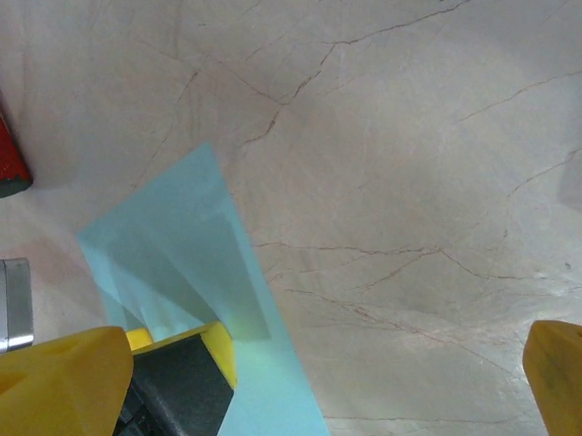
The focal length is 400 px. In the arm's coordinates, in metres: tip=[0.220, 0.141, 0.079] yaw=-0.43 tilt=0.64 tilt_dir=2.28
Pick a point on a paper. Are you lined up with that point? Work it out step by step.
Paper: at (169, 256)
Spot straight below the gripper: (430, 256)
Error right in the image ≈ -0.165 m
Error up in the image ≈ -0.033 m
Image right, in the arm's axes = (cos(yaw), sin(yaw)) = (cos(-0.43), sin(-0.43)) = (0.909, -0.417)
Image up, in the arm's axes = (-sin(yaw), cos(yaw)) = (0.417, 0.909)
Move = error right × image right + error up × image up = -0.165 × (0.909, -0.417) + (-0.033) × (0.417, 0.909) = (-0.164, 0.039) m
New position = tip + move = (0.220, 0.141) + (-0.164, 0.039) = (0.056, 0.180) m
Length of the move = √((-0.164)² + 0.039²) = 0.169 m
Lined up (within 0.02 m)? 0.169 ≥ 0.02, so no
